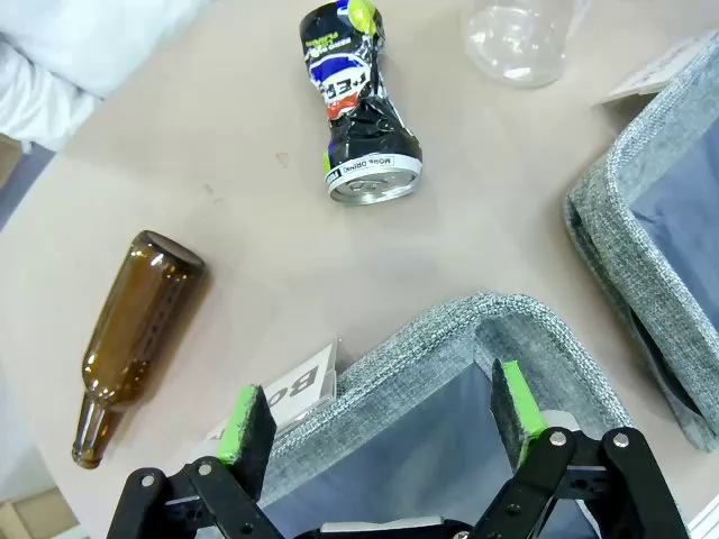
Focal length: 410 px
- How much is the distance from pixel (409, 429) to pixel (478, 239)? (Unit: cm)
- 12.5 cm
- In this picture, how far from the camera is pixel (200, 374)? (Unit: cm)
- 26.8 cm
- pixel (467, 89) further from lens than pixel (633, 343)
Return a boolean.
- true
